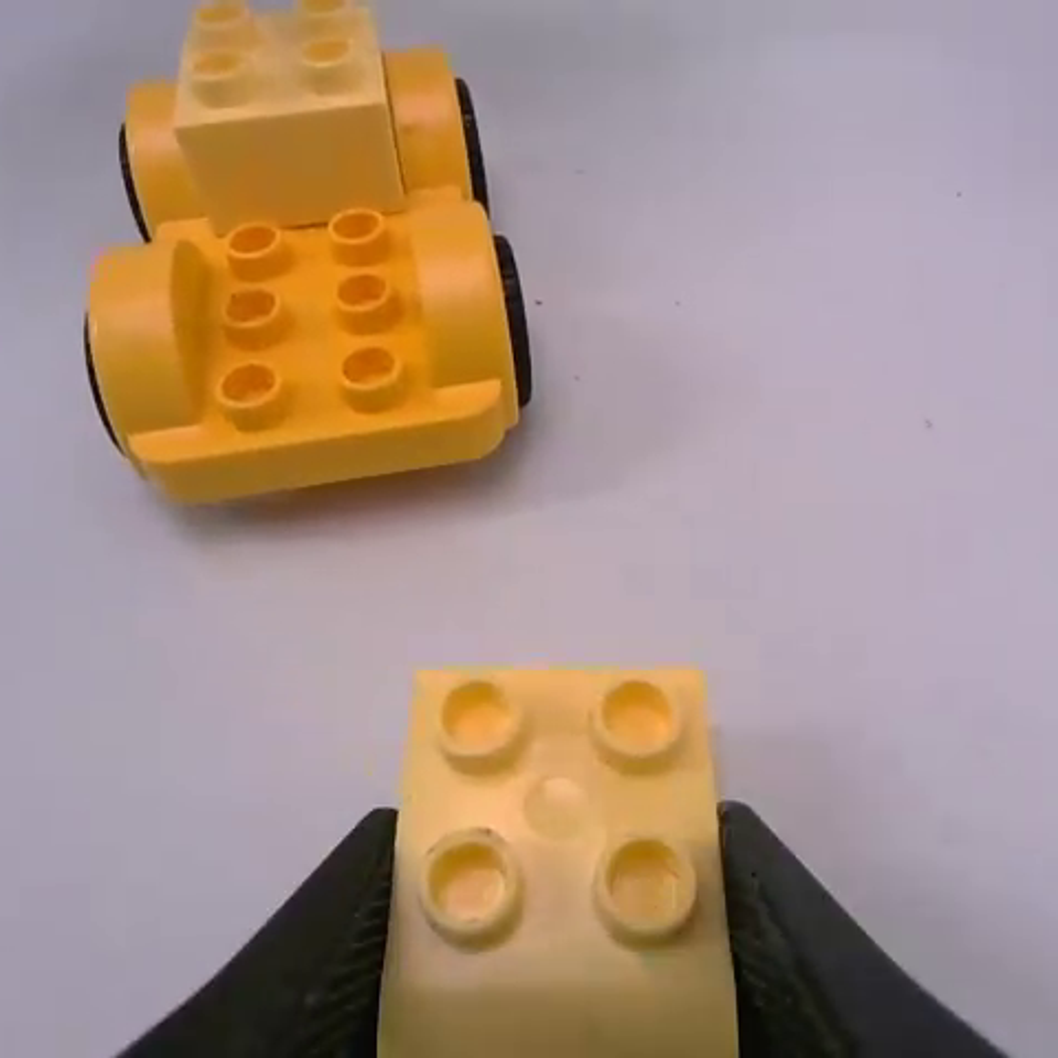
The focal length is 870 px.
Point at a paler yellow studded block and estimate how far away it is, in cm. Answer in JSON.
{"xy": [556, 887], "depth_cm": 8.1}
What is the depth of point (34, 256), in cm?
16.9
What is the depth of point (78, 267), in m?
0.167
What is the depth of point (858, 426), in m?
0.138
